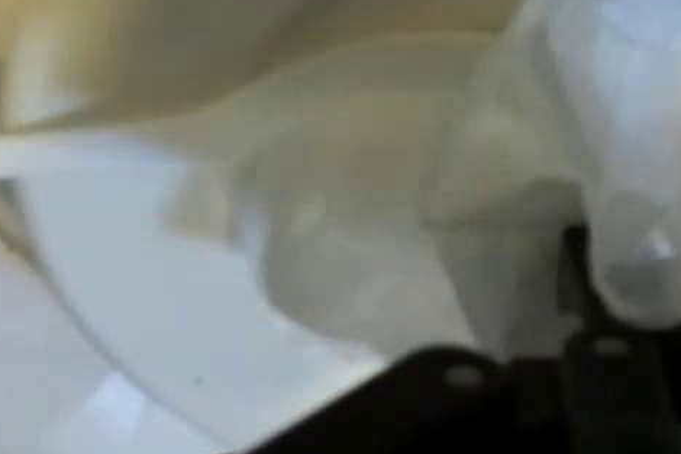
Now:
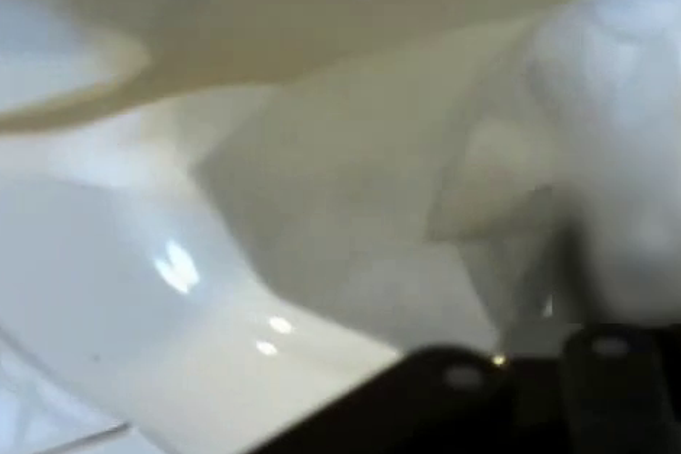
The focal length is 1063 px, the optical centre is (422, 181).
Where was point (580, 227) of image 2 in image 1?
moved
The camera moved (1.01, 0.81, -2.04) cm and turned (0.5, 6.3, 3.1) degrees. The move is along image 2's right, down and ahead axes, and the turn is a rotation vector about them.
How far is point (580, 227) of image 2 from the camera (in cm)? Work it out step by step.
In image 1: it moved, so can't triangulate
Depth by eye ~ 15.5 cm
